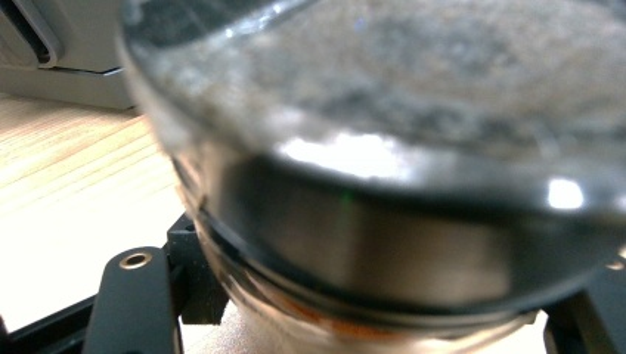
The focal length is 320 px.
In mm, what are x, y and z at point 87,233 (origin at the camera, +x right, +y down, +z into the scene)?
(-100, 25, 141)

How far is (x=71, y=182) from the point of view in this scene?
0.526 ft

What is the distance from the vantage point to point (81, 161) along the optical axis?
0.562ft

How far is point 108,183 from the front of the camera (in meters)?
0.160

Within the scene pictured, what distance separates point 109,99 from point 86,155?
1.73 inches

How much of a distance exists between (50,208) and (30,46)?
112 mm

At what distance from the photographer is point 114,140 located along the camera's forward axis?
18.3 centimetres

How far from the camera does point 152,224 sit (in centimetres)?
13.9

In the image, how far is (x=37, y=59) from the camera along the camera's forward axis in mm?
195

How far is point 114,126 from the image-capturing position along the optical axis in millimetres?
191

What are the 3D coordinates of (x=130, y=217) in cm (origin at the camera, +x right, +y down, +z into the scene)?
(-8.4, 1.8, 14.6)

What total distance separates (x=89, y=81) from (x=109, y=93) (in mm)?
15

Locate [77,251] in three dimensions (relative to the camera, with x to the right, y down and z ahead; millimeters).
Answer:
(-100, 32, 135)

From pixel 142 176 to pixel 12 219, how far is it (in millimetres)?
58

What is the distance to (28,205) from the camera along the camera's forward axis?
0.498ft

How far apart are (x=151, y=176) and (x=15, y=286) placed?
0.221 ft

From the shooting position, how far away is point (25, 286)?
12.5 centimetres
